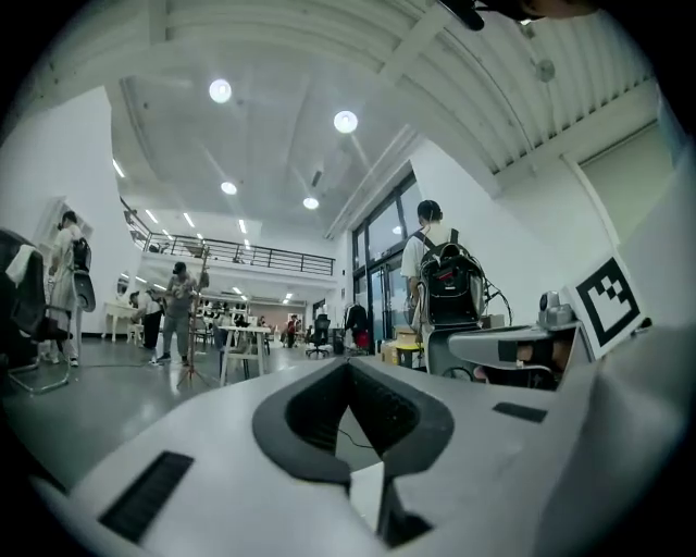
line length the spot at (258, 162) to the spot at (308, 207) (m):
2.26
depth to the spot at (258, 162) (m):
3.85
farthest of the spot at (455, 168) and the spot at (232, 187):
spot at (232, 187)
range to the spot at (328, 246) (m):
6.94
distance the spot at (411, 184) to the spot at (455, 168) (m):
1.63
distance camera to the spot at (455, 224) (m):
2.37
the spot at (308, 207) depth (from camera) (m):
5.64
